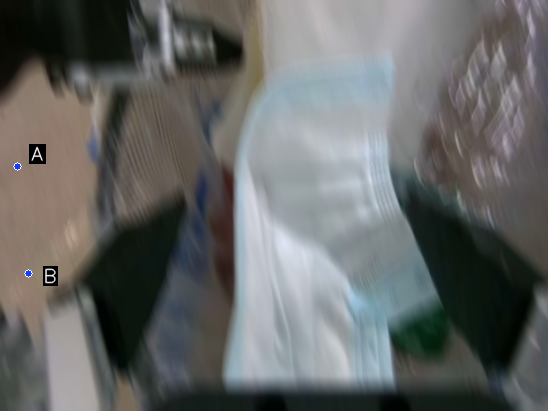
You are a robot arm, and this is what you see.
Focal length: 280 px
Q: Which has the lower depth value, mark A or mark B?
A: Mark B is in front.
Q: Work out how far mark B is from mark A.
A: About 12.4 inches.
